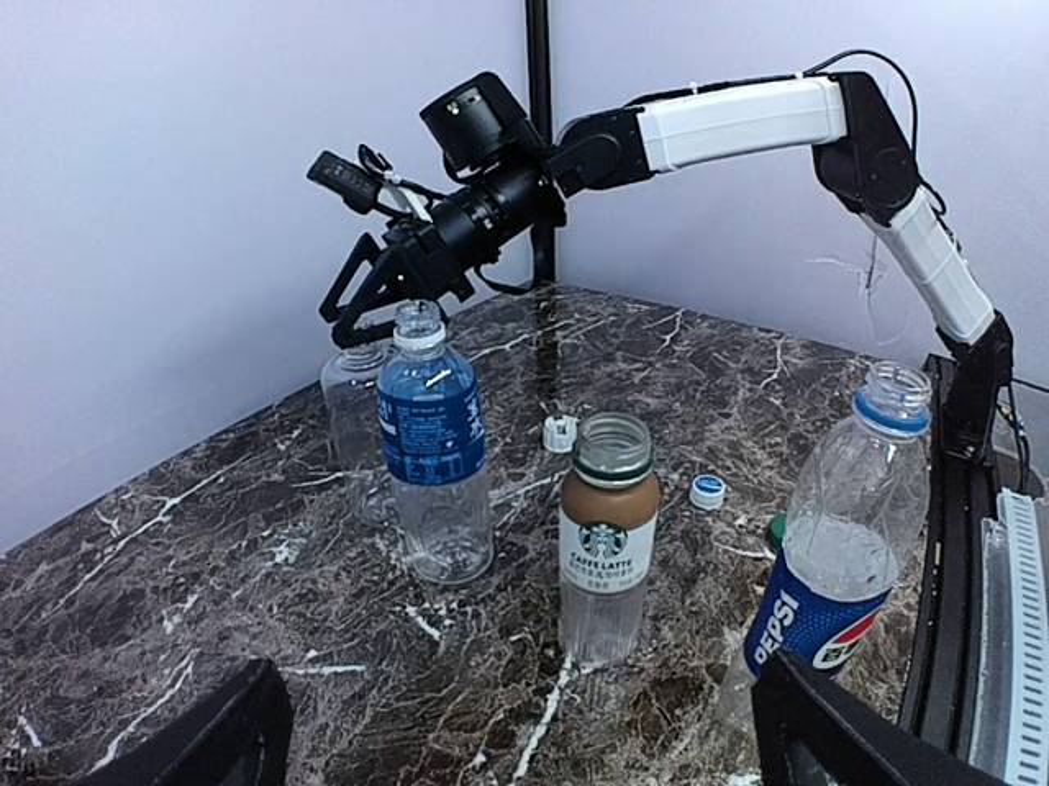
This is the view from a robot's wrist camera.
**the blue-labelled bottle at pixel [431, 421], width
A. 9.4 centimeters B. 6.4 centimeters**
B.

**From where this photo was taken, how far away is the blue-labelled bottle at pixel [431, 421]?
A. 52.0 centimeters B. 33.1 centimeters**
B.

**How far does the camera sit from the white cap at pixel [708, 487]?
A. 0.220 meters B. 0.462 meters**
B.

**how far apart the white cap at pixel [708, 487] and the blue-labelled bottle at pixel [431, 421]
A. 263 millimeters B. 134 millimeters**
A.

